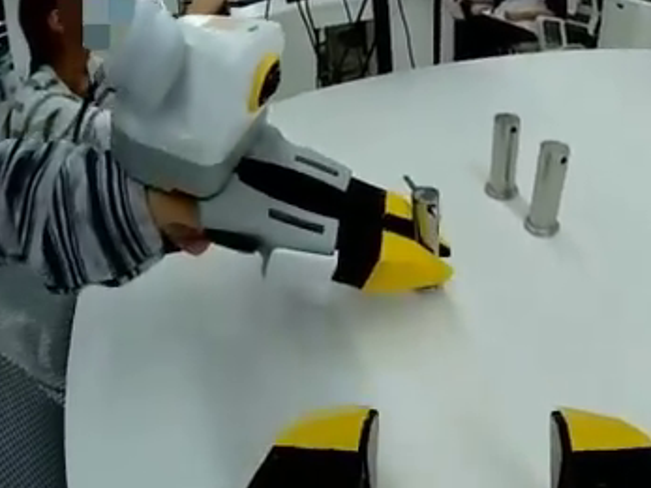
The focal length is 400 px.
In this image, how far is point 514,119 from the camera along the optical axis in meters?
0.244

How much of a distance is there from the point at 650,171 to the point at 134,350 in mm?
447

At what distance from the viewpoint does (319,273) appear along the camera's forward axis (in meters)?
0.256

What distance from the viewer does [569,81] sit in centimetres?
46.7

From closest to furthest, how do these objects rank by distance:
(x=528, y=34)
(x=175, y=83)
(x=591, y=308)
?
(x=175, y=83), (x=591, y=308), (x=528, y=34)

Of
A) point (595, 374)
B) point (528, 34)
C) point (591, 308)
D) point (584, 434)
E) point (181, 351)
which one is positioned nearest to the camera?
point (584, 434)

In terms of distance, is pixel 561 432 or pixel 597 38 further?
pixel 597 38

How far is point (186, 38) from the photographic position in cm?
13.4

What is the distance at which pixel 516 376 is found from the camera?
0.556ft

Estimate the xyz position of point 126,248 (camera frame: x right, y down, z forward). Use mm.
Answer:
(-95, 2, 171)

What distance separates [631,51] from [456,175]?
74.7 centimetres

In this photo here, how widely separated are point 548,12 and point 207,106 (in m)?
2.550

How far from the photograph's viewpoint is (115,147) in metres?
0.153

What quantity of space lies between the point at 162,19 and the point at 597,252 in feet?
0.898

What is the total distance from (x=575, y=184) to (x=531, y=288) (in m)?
0.131

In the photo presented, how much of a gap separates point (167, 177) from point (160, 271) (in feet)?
0.517

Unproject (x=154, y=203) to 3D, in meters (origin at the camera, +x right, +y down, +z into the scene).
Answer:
(-0.078, -0.017, 0.166)

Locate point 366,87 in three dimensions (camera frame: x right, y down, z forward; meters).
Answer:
(0.049, -0.218, 0.524)

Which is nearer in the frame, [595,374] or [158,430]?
[595,374]

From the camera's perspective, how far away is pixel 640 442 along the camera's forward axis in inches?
2.49

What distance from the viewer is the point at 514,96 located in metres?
0.435

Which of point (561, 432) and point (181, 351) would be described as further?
point (181, 351)

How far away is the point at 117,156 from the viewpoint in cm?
15.6
